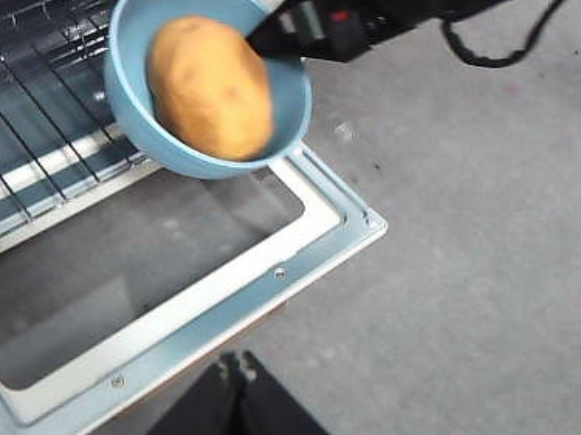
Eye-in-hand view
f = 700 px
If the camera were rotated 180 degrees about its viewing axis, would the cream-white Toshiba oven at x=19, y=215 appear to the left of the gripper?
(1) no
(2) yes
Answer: 1
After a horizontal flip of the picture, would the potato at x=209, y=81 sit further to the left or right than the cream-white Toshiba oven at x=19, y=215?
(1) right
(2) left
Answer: 2
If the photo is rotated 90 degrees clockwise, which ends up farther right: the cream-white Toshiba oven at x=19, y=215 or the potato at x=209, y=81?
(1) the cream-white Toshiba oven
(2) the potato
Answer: 2
